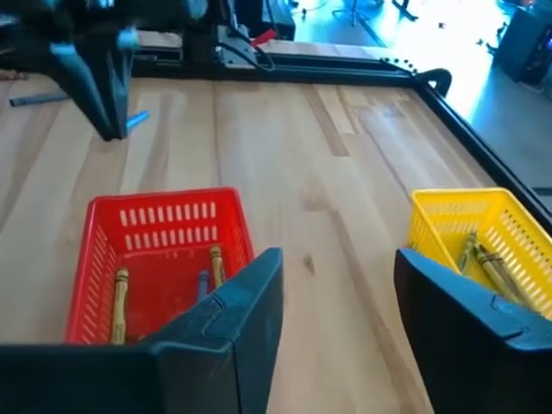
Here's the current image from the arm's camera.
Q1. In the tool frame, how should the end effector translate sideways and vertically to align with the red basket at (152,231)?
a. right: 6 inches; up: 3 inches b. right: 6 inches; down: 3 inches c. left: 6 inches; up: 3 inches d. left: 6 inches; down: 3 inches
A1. d.

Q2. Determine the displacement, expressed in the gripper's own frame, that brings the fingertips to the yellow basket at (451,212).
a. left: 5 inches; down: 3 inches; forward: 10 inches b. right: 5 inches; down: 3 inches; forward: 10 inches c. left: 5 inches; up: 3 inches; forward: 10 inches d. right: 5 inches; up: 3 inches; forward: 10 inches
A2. b.

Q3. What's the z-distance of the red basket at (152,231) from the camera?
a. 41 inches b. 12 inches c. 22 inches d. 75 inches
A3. b.

